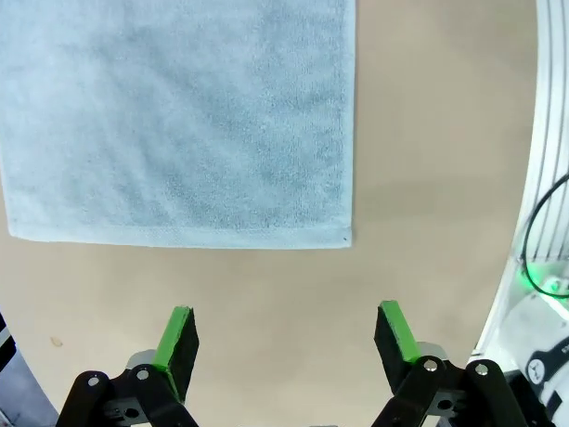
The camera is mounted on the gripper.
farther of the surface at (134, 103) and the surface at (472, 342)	The surface at (472, 342)
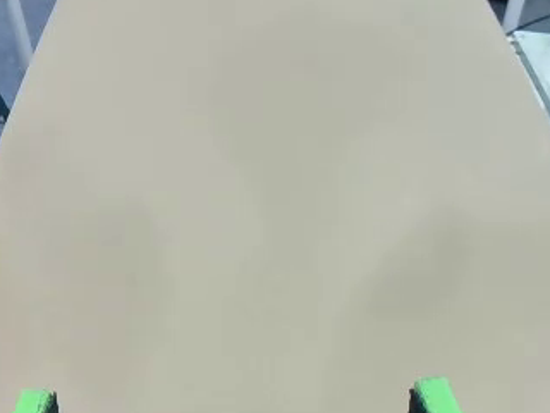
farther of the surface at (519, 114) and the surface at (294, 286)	The surface at (519, 114)
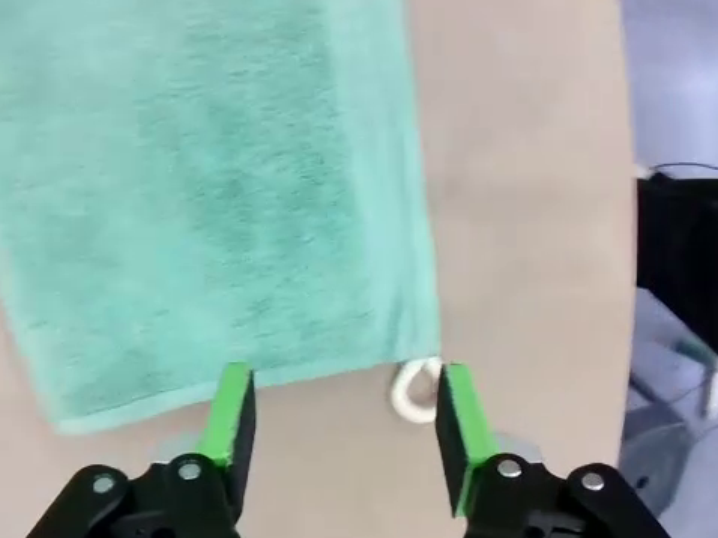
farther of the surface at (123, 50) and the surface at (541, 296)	The surface at (541, 296)
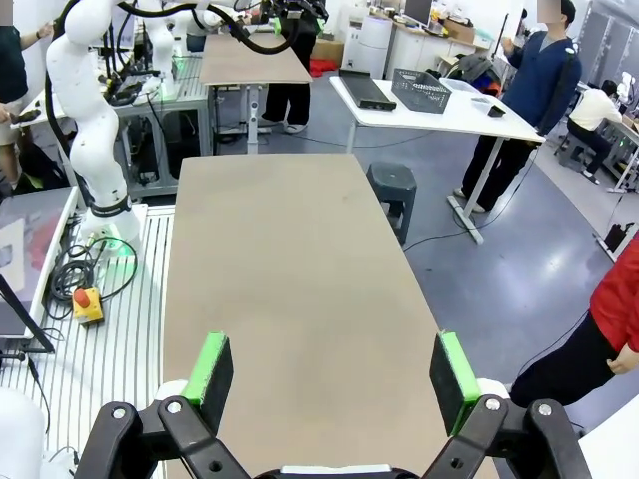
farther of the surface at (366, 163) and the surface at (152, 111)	The surface at (366, 163)
